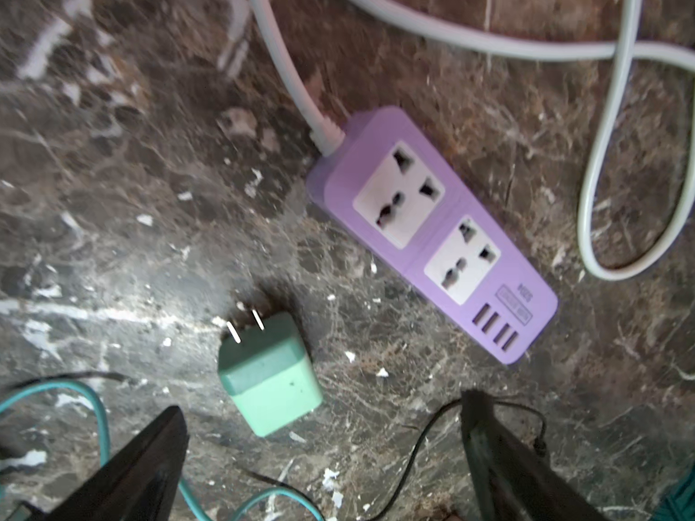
1. In terms of distance to the camera, which is greater: the spot at pixel (334, 493) or the spot at pixel (66, 419)?
(1) the spot at pixel (334, 493)
(2) the spot at pixel (66, 419)
1
2. In terms of distance to the camera, which is greater: the spot at pixel (397, 442) or the spot at pixel (482, 432)?
(1) the spot at pixel (397, 442)
(2) the spot at pixel (482, 432)
1
3. What depth does the camera see the spot at pixel (169, 190) at?
(1) 13.0cm
(2) 3.2cm
(3) 1.6cm
(4) 6.5cm
1
4. In three-dimensional space, how far apart are the spot at pixel (482, 432) and the spot at pixel (397, 442)?
(1) 16.1cm
(2) 7.7cm
(3) 3.7cm
(4) 33.7cm
1
5. If I'm looking through this camera, how far away is the spot at pixel (378, 213)?
(1) 3.1cm
(2) 1.5cm
(3) 6.5cm
(4) 13.6cm
4
6. How far away does the spot at pixel (25, 177) sit from the point where this was shot?
(1) 11.1cm
(2) 6.7cm
1
7. Can you estimate how far the spot at pixel (378, 213) is from the spot at pixel (169, 190)?
(1) 6.1cm
(2) 9.4cm
2
